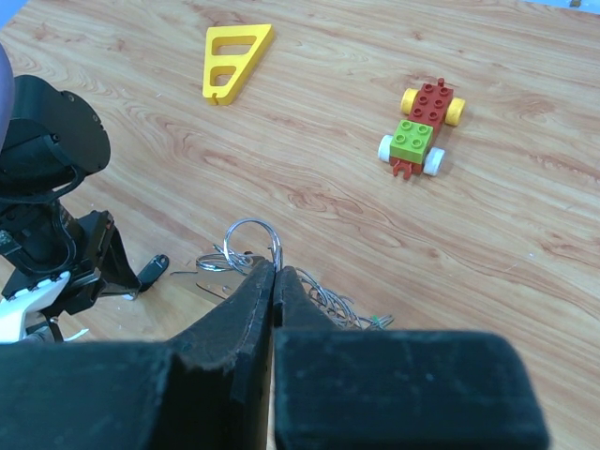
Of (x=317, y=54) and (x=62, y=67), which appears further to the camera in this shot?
(x=62, y=67)

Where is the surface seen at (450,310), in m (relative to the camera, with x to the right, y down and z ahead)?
(0.133, 0.076, 0.358)

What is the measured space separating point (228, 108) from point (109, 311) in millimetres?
281

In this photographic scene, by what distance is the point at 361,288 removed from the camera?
383mm

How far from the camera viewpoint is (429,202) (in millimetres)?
403

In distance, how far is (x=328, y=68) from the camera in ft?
1.644

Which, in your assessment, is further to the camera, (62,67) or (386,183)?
(62,67)

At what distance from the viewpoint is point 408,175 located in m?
0.397

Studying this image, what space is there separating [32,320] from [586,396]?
41.2 centimetres

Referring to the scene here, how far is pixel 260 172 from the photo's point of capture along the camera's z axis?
0.461m

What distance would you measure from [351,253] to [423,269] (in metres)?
0.069

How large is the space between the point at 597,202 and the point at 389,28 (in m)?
0.309

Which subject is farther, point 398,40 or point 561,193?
point 398,40

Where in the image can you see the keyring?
(255,232)

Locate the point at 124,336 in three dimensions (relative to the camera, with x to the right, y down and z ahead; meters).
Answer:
(-0.184, 0.116, 0.416)

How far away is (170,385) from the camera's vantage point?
38 mm

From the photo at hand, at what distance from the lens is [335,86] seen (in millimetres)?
488

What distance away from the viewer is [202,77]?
0.545 meters
